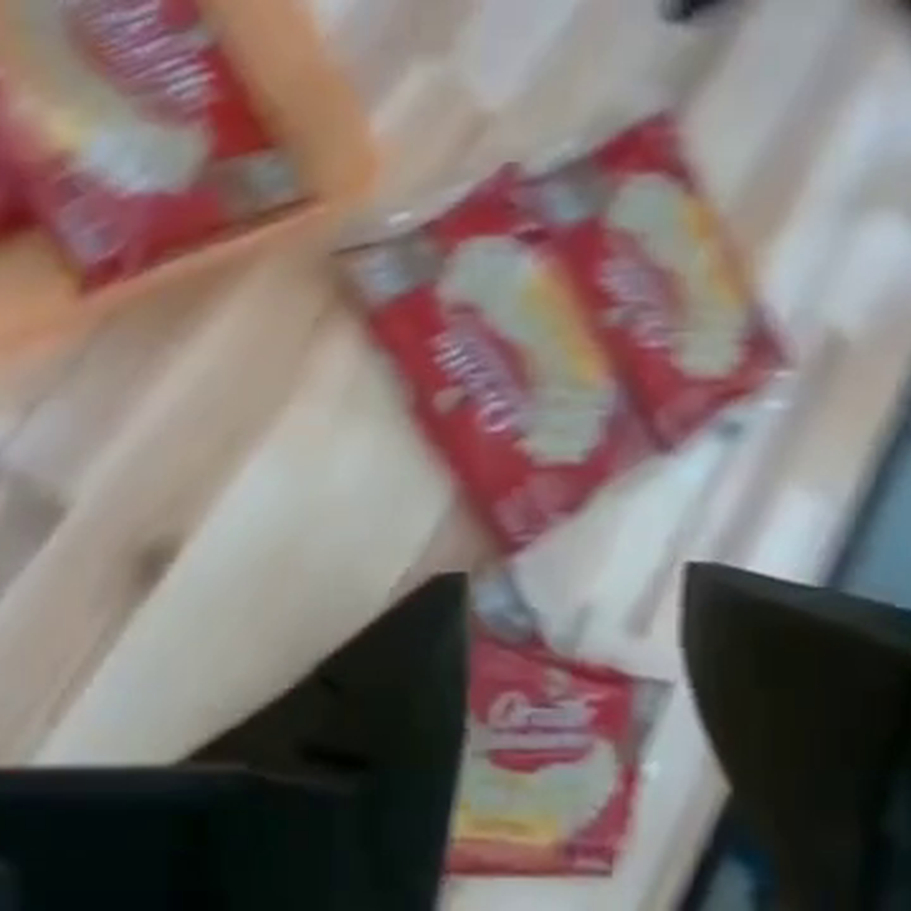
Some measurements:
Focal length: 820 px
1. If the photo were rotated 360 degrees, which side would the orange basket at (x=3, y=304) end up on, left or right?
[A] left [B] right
[A] left
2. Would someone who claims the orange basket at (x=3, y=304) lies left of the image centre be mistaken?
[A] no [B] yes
[A] no
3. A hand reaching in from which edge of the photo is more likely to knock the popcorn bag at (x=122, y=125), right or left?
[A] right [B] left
[B] left
